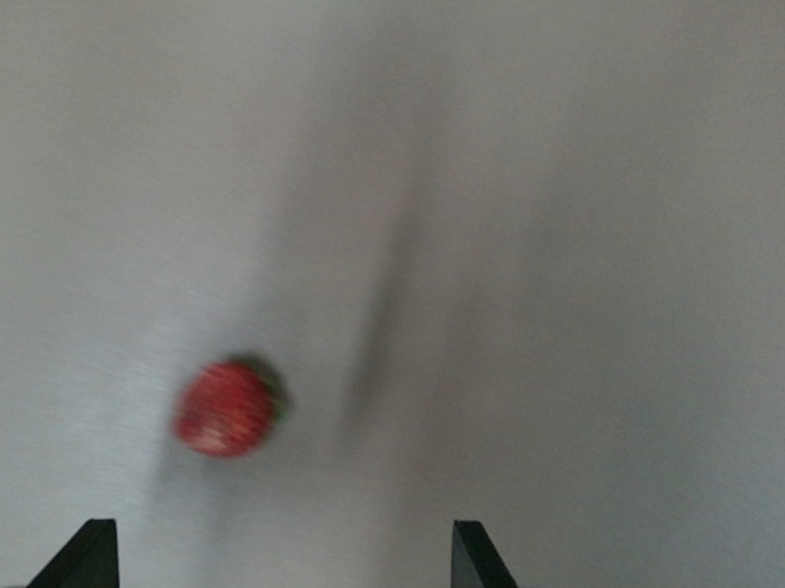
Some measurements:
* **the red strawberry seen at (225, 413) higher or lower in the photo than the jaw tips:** Higher.
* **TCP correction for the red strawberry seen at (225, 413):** 0.022 m to the left, 0.029 m up.
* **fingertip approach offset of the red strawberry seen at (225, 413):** 0.025 m.
